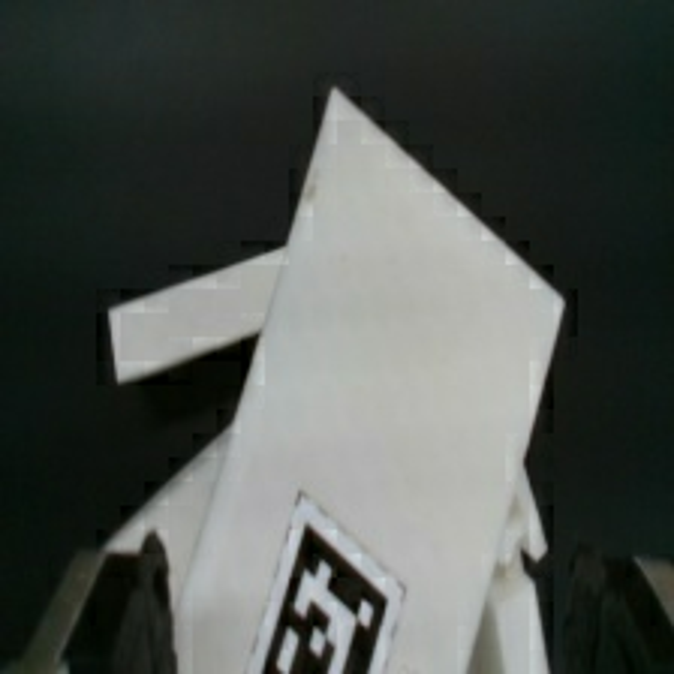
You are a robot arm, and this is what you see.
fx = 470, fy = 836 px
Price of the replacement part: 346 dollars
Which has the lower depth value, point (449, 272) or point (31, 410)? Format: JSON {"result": "point (449, 272)"}
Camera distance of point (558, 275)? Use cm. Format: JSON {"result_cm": 27.7}
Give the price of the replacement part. 346 dollars
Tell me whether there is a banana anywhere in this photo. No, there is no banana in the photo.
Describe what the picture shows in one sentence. A white, angular object with a black-and-white square marker on it lies against a dark background, with other white pieces showing from behind it and dark gripper fingers at the lower corners.
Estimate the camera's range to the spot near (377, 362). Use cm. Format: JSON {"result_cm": 10.2}
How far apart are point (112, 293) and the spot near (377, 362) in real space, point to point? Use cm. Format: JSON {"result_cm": 20.4}
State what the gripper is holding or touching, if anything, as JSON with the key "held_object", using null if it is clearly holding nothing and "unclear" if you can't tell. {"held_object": "unclear"}
